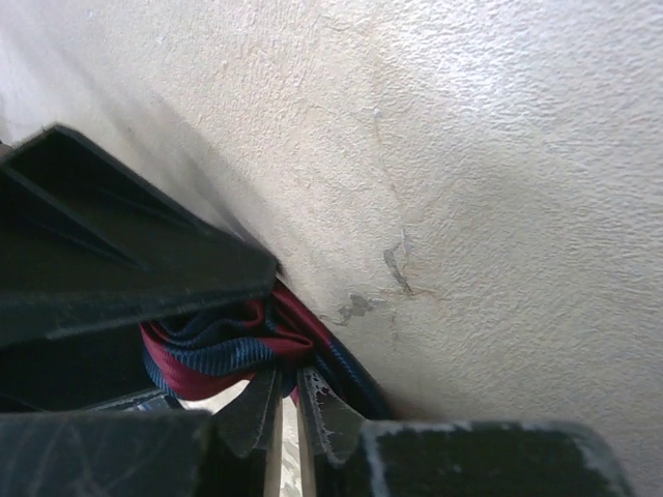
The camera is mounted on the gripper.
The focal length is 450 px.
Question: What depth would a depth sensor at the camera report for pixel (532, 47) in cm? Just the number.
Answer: 7

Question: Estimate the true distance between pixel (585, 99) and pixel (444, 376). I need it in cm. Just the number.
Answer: 7

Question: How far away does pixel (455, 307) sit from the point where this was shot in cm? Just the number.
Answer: 10

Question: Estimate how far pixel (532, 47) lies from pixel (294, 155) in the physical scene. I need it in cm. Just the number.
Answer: 6

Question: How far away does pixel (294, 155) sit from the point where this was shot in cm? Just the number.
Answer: 12

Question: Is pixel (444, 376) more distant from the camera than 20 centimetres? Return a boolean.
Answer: False

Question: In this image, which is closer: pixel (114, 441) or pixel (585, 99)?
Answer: pixel (114, 441)

